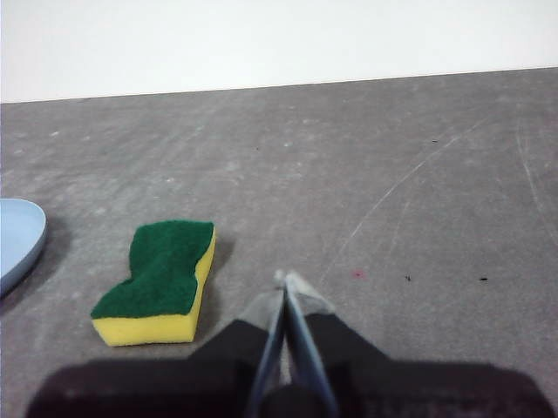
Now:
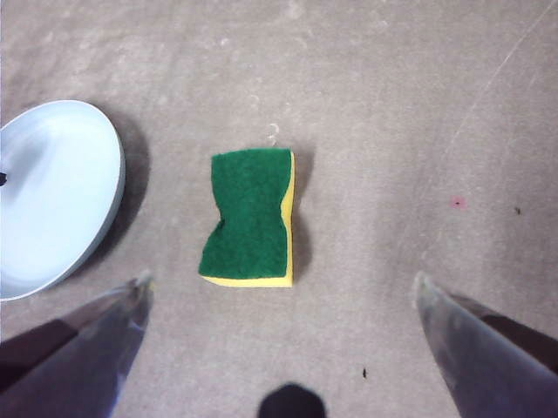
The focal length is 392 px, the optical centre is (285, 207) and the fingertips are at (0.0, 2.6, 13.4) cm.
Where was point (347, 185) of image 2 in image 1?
[262, 264]
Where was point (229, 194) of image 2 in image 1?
[147, 252]
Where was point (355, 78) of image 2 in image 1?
[274, 201]
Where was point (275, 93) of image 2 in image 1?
[207, 208]
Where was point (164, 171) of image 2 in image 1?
[80, 257]
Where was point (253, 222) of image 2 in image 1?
[165, 269]
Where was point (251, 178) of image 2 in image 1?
[172, 238]
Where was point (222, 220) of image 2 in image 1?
[132, 279]
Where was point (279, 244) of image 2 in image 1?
[188, 288]
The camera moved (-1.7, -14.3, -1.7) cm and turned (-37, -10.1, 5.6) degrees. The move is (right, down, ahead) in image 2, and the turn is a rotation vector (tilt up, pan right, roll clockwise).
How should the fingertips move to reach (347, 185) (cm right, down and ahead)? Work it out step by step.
In image 1: (262, 264)
Lens distortion: small
With the camera's turn undone = (262, 264) rotated by (37, 10.1, -5.6) degrees = (328, -10)
Shift in y = -10 - 185 = -195 px
Pixels from centre = -10 - 207 = -217 px
Depth = (focal length · move down - pixels from centre · move ahead) / shift = (392 · (-14.3) - (-217) · (-1.7)) / (-195) = (-5605.6 - 368.9) / (-195) = -5974.5 / (-195) = 30.6 cm
Right of the camera = (x - centre x) · depth / focal length = (347 - 285) · 30.6 / 392 = 4.8 cm
Down from the camera = (y - centre y) · depth / focal length = (185 - 207) · 30.6 / 392 = -1.7 cm
Offset = (right, down, depth) - fingertips = (4.8, -1.7, 30.6) - (0.0, 2.6, 13.4) = (4.8, -4.3, 17.2) cm
Between the fingers? no
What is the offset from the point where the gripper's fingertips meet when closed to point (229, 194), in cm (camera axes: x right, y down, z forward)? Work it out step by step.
In image 1: (147, 252)
Lens distortion: small
With the camera's turn undone = (147, 252) rotated by (37, 10.1, -5.6) degrees = (202, -7)
Shift in y = -7 - 194 = -201 px
Pixels from centre = -7 - 207 = -214 px
Depth = (focal length · move down - pixels from centre · move ahead) / shift = (392 · (-14.3) - (-214) · (-1.7)) / (-201) = (-5605.6 - 363.8) / (-201) = -5969.4 / (-201) = 29.7 cm
Right of the camera = (x - centre x) · depth / focal length = (229 - 285) · 29.7 / 392 = -4.2 cm
Down from the camera = (y - centre y) · depth / focal length = (194 - 207) · 29.7 / 392 = -1.0 cm
Offset = (right, down, depth) - fingertips = (-4.2, -1.0, 29.7) - (0.0, 2.6, 13.4) = (-4.2, -3.6, 16.3) cm
Between the fingers? no
